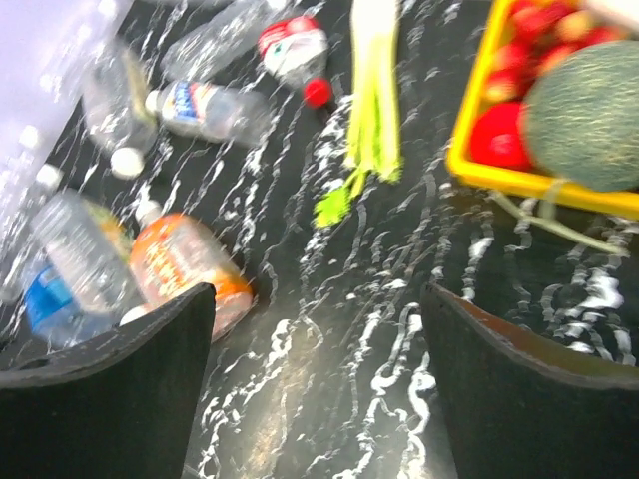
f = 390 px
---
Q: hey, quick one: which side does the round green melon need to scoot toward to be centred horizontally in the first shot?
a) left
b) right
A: a)
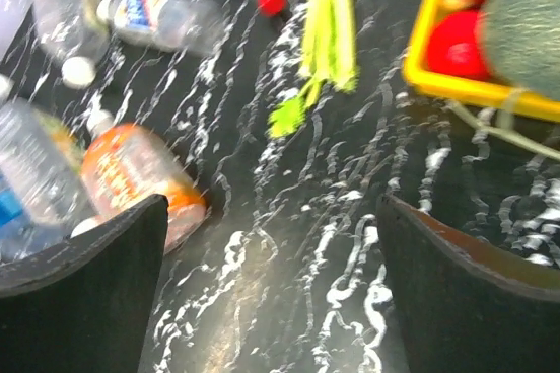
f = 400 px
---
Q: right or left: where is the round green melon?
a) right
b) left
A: a)
